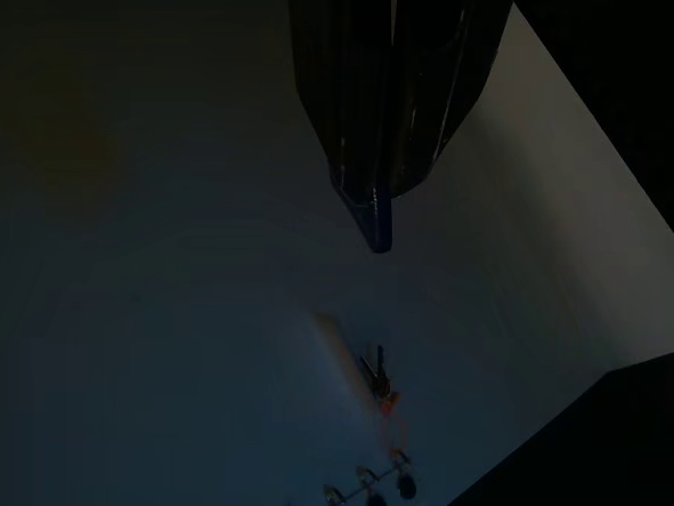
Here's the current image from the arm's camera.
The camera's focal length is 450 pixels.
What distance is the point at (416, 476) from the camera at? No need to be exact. About 45 centimetres.
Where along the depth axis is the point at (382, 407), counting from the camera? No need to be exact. Around 45 centimetres.
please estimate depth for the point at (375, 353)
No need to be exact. Somewhere near 47 centimetres.
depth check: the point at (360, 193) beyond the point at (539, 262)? No
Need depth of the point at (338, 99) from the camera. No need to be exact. The depth is 7 centimetres.
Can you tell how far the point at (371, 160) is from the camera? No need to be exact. 8 centimetres or so.
